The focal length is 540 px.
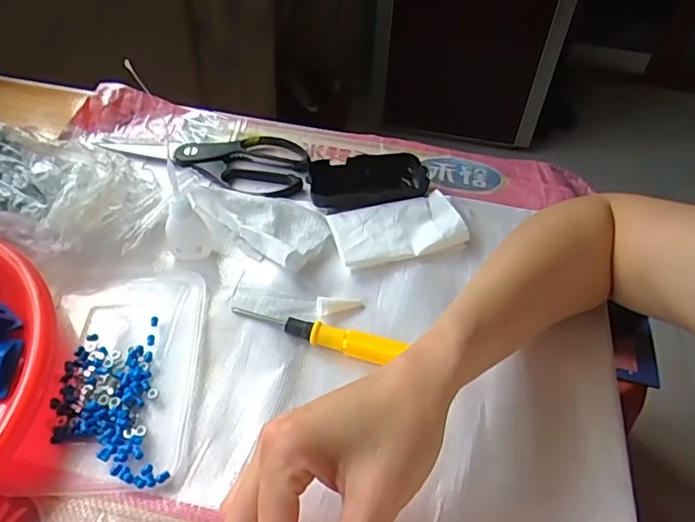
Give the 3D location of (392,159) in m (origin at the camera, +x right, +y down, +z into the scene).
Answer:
(0.045, -0.100, 0.534)

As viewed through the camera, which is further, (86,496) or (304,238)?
(304,238)

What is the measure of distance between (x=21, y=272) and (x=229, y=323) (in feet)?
0.519

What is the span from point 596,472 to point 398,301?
0.178 m

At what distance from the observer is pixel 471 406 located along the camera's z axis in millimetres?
380

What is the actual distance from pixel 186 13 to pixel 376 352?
1370mm

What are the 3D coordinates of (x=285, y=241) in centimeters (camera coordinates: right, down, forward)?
(-5.3, -1.7, 46.0)

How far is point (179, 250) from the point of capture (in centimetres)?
45.2

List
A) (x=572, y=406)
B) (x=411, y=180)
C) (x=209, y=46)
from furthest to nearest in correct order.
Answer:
(x=209, y=46), (x=411, y=180), (x=572, y=406)

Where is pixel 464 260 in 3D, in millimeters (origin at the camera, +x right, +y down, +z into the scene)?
(102, -1, 474)

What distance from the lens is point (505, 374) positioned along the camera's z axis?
15.64 inches

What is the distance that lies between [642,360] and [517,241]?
1.624 feet

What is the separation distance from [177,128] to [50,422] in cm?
34.2

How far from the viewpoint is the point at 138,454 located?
0.342 m

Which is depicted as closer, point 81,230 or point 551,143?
point 81,230

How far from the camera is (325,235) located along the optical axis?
1.548ft

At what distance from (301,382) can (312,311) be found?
62 mm

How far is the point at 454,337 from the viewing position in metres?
0.301

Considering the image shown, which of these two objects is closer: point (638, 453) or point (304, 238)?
point (304, 238)

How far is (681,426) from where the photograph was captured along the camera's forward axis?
4.411ft

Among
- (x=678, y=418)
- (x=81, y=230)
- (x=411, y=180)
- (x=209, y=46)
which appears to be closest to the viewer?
(x=81, y=230)

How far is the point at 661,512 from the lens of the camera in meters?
1.342

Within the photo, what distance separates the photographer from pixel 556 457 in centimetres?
35.9
